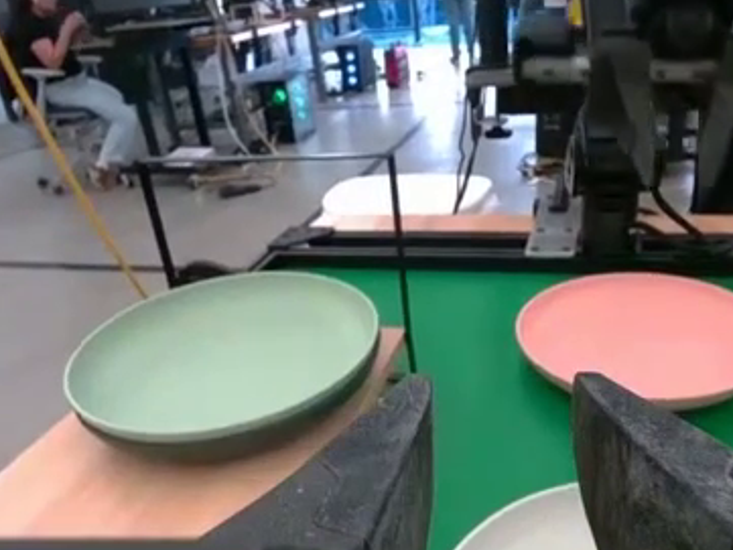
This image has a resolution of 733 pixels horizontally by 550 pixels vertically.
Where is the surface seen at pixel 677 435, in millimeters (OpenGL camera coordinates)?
(37, -19, -74)

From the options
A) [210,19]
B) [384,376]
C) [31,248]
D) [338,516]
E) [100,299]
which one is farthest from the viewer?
[210,19]

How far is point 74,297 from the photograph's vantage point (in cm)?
292.1

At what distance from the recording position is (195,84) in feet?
14.764

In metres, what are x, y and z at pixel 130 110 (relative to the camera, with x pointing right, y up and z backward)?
(-1.423, 1.001, -4.239)

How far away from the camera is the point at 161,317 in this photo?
1.601ft

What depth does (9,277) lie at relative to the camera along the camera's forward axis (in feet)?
10.599

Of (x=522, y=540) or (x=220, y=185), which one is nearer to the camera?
(x=522, y=540)

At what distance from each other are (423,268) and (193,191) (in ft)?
11.715

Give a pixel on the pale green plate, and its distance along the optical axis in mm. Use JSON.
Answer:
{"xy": [220, 358], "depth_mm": 464}

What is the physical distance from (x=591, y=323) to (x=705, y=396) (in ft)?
0.442

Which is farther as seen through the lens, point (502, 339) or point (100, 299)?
point (100, 299)

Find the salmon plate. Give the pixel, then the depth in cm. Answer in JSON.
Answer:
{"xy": [646, 335], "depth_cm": 50.2}

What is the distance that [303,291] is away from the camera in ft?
1.621

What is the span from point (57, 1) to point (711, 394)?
434.1 cm

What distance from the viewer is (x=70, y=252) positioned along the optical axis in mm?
3411

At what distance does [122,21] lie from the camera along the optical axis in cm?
402.0

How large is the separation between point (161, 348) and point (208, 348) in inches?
1.20

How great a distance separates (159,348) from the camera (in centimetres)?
47.0
